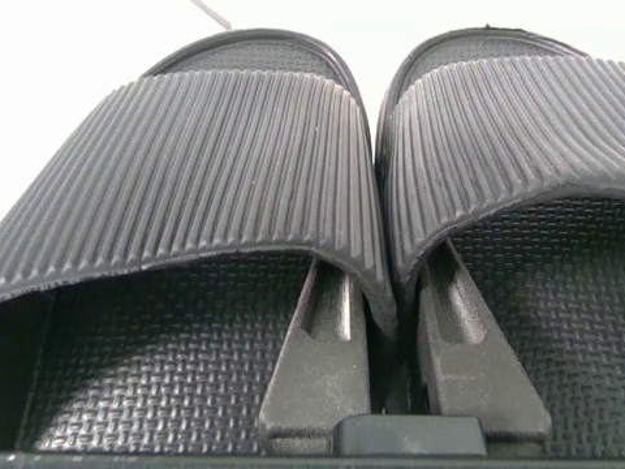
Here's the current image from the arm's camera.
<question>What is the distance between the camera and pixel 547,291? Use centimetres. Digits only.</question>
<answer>10.1</answer>
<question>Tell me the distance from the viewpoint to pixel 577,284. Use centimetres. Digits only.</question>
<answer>10.2</answer>
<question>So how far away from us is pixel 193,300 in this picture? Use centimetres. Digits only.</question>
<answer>11.4</answer>
